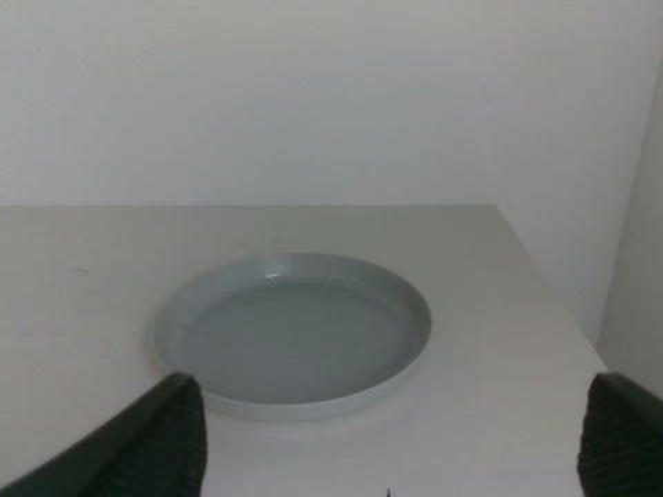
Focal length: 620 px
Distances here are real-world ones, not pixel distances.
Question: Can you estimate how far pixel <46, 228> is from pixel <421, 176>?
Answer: around 36.7 centimetres

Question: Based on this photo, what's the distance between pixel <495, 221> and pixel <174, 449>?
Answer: around 55.0 centimetres

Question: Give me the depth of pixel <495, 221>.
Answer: around 61.6 centimetres

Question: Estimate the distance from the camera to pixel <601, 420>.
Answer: around 10.8 centimetres

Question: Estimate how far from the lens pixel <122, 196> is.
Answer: around 64.1 centimetres

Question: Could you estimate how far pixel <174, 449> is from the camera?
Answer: around 10.2 centimetres

